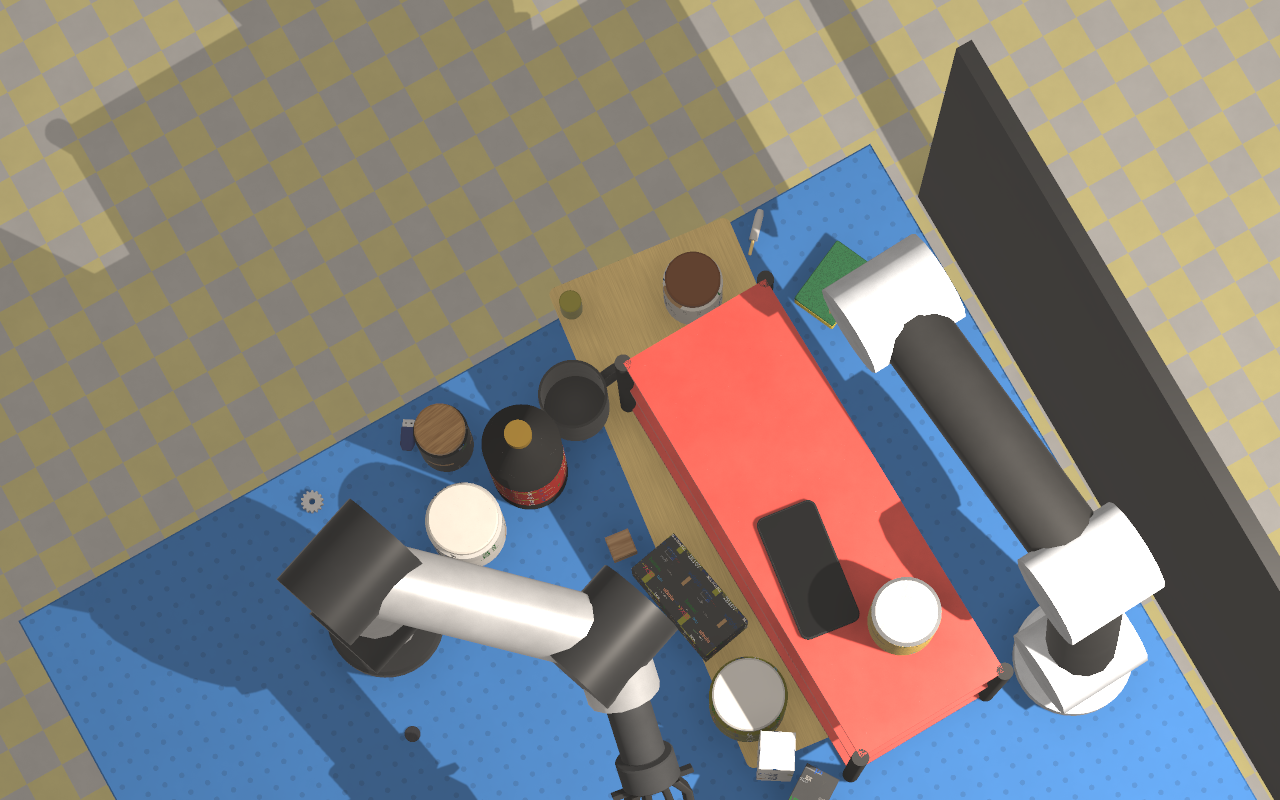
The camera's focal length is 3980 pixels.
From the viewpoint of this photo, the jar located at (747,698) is 15 ft away.
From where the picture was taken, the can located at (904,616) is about 14 ft away.
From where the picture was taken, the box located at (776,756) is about 14 ft away.
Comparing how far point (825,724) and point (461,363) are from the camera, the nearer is point (825,724).
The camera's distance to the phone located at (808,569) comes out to 14 ft.
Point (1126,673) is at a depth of 15 ft.
